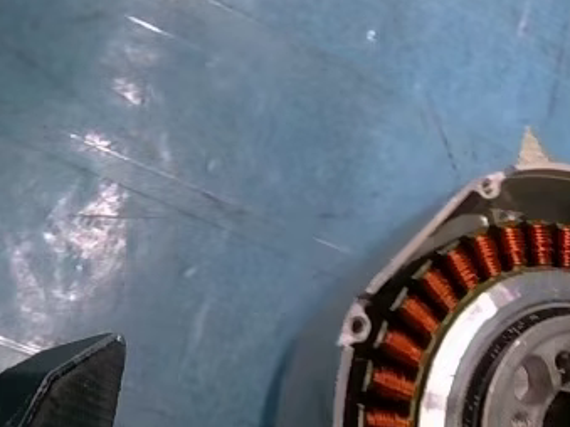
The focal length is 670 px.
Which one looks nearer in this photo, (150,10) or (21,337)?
(21,337)

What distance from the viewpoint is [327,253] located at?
5.07 inches

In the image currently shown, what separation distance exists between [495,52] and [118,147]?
0.093 meters

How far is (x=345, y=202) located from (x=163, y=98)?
0.133ft

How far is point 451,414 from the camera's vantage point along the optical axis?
0.101 metres

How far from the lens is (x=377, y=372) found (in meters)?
0.100

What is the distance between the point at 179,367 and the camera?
11.2 cm

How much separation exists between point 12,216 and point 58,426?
0.048 meters

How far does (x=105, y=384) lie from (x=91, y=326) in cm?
1.7

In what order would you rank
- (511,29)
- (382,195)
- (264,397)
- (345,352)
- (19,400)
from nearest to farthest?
(19,400) < (345,352) < (264,397) < (382,195) < (511,29)

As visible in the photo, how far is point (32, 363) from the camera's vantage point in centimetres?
8.4

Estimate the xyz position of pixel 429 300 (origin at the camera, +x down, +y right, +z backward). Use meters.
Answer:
(0.014, 0.024, -0.107)

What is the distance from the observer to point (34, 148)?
11.5 centimetres

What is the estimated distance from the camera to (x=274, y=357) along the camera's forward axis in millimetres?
119

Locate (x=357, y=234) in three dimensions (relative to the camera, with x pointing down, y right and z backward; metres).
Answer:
(0.004, 0.014, -0.133)

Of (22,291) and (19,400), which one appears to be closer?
(19,400)

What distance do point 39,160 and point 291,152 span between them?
4.7 centimetres

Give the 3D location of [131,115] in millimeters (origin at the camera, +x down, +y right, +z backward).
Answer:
(-18, -28, -123)

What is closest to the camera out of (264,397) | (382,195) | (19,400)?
(19,400)

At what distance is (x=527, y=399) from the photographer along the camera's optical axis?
4.10 inches

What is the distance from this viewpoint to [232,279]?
0.120 m
